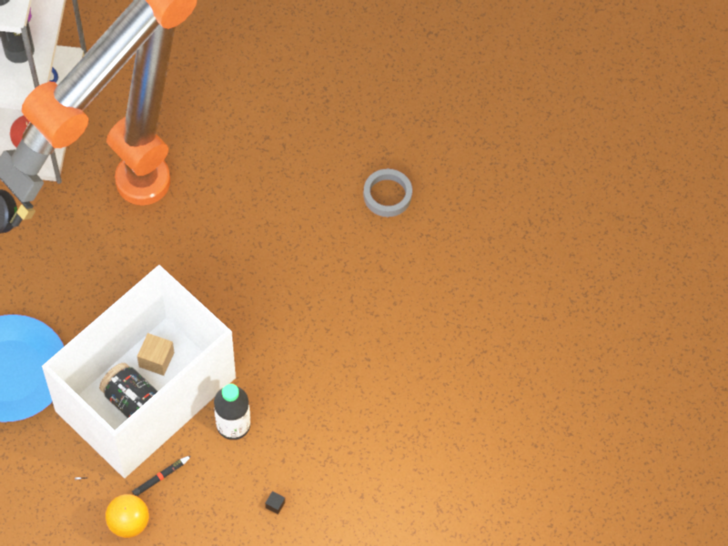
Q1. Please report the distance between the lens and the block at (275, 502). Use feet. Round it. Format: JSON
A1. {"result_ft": 13}

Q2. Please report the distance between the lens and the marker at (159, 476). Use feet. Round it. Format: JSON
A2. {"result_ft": 13}

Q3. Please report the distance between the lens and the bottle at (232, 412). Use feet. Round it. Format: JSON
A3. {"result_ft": 13}

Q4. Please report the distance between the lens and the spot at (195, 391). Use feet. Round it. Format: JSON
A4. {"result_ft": 13}

